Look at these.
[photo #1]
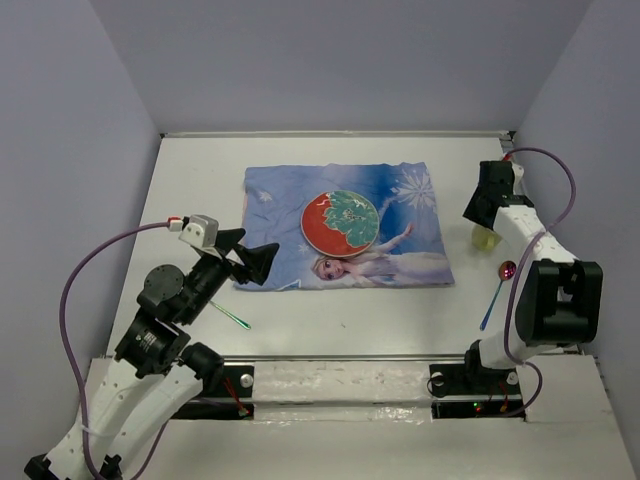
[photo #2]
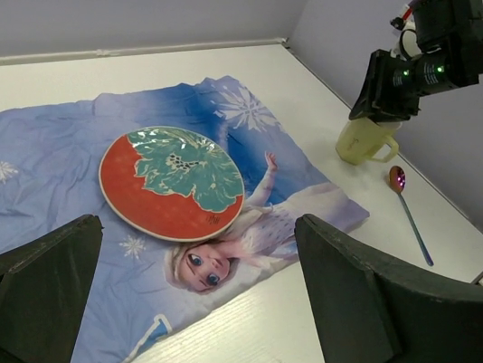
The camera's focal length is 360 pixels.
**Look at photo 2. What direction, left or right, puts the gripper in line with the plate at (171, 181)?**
left

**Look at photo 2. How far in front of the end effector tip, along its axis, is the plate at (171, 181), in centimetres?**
25.1

